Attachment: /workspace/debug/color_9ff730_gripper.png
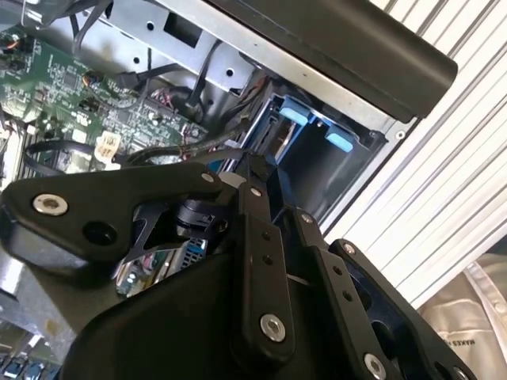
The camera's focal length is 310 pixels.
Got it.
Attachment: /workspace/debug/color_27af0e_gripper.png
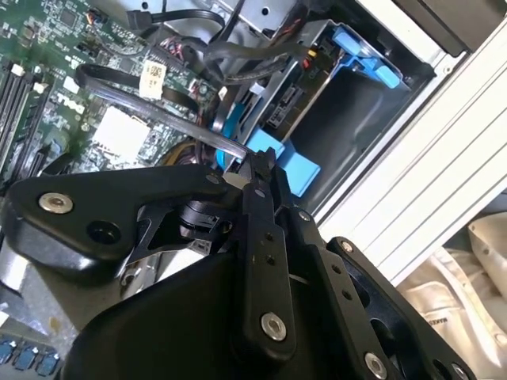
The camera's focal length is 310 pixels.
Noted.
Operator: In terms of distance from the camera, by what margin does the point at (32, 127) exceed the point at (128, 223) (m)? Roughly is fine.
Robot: 0.23 m
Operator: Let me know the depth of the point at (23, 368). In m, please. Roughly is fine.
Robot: 0.30 m
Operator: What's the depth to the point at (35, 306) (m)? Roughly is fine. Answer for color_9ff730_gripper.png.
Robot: 0.06 m
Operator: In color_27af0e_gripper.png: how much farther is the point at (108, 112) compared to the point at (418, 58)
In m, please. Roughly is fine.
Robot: 0.14 m
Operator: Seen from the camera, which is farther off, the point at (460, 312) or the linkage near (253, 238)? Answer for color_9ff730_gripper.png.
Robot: the point at (460, 312)
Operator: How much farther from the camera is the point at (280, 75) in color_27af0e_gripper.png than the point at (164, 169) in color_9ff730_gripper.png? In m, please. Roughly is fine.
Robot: 0.11 m
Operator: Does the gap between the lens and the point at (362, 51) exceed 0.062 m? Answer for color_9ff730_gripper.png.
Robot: yes
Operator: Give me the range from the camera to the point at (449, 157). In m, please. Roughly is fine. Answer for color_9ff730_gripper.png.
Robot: 0.35 m
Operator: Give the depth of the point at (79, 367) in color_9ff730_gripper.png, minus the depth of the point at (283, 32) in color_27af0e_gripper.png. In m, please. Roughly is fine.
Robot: -0.18 m
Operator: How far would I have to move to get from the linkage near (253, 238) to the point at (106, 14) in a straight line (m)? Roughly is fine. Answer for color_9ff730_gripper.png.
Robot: 0.20 m
